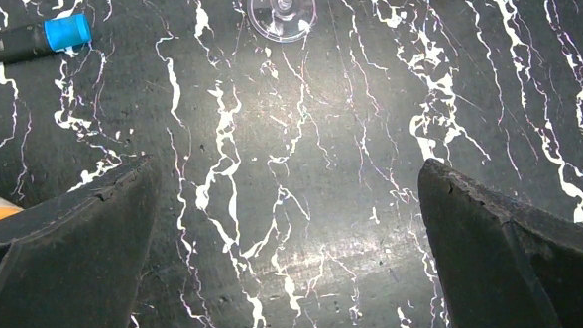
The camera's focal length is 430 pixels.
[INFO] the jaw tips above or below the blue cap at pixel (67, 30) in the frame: below
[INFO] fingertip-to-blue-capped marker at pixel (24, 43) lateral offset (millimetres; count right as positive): -227
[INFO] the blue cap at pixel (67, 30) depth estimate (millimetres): 365
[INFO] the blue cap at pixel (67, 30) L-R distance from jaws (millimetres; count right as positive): -193
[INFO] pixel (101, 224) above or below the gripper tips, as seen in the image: below
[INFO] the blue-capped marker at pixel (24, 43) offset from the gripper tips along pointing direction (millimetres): 194
